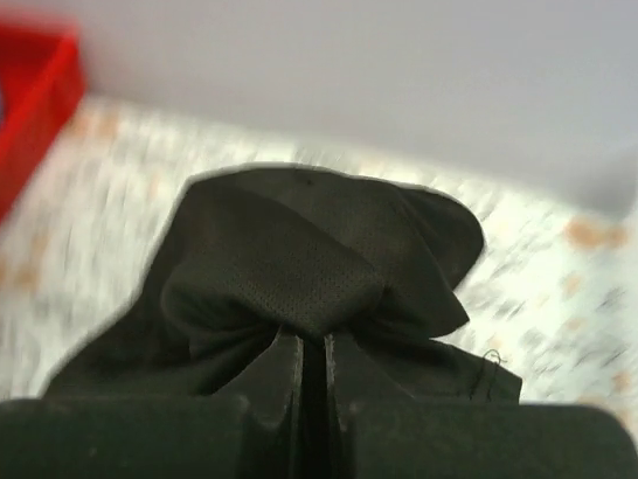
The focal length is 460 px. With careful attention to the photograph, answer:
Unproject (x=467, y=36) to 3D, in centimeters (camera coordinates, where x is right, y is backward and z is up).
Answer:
(13.5, -42.1, 18.4)

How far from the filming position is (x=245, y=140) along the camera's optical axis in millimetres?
529

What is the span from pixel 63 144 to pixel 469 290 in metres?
0.469

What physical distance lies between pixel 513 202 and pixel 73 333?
0.469 meters

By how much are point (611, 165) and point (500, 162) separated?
0.377 feet

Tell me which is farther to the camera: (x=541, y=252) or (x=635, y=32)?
(x=541, y=252)

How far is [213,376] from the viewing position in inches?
5.24

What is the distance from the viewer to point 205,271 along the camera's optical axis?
0.131 meters

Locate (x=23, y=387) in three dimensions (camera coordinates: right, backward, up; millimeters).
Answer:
(-263, -401, -132)

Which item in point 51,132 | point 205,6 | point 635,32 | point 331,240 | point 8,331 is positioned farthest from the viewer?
point 51,132

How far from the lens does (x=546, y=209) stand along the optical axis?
502 mm

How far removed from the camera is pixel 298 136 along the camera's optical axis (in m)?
0.535

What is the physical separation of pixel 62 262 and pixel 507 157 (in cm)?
49.1

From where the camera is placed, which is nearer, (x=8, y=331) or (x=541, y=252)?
(x=8, y=331)

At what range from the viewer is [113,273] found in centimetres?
45.2

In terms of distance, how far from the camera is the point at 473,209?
0.499 meters

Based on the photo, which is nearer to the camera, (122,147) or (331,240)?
(331,240)

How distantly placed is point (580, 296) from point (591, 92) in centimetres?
19.7

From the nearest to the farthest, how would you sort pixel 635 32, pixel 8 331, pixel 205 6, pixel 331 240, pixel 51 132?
pixel 331 240 < pixel 635 32 < pixel 8 331 < pixel 205 6 < pixel 51 132

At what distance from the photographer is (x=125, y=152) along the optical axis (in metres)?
0.516

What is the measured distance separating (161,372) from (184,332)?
0.016 meters

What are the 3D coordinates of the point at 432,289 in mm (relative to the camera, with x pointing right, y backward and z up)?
(35, -141, -15)

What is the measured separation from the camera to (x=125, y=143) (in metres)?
0.522
